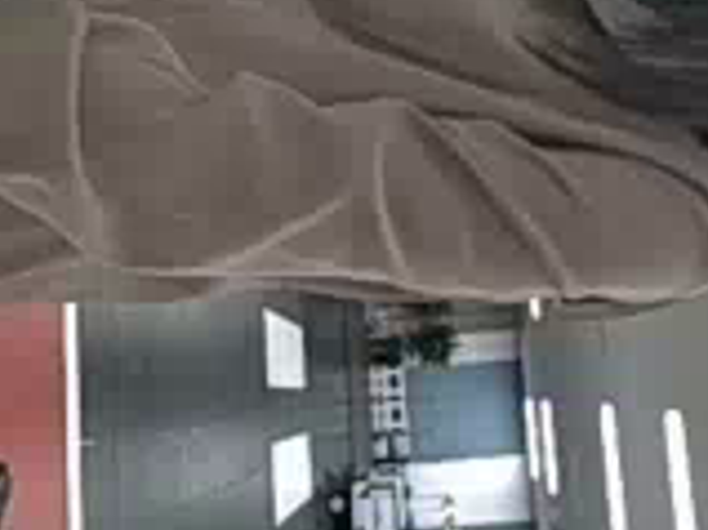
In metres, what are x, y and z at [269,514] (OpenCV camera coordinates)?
(-0.545, 1.610, 6.346)

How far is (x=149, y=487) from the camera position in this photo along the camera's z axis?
3873 mm

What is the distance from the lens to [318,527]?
8566 mm

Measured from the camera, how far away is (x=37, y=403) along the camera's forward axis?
281.1 centimetres

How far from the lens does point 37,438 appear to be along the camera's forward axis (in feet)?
9.09

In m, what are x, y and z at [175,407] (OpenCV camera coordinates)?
(-0.790, 0.630, 4.356)

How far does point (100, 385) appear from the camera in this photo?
11.223ft

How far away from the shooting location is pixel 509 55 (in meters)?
0.53

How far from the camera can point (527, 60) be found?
21.02 inches

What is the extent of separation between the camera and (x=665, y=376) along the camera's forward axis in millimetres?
6536

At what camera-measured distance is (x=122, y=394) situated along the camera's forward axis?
11.912ft

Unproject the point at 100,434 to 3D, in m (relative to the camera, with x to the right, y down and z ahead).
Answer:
(-0.873, 0.581, 3.384)
